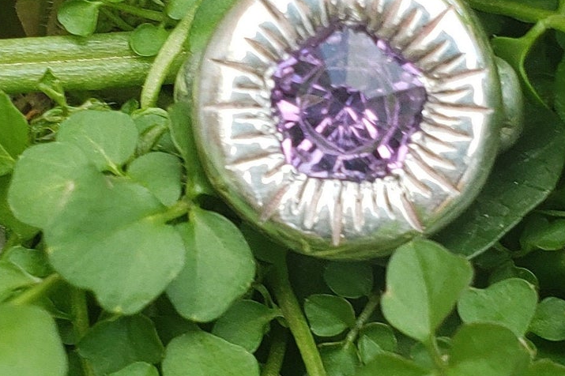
The real-world width of the amethyst gemstone at (346, 105) is close to 1.1 centimeters.
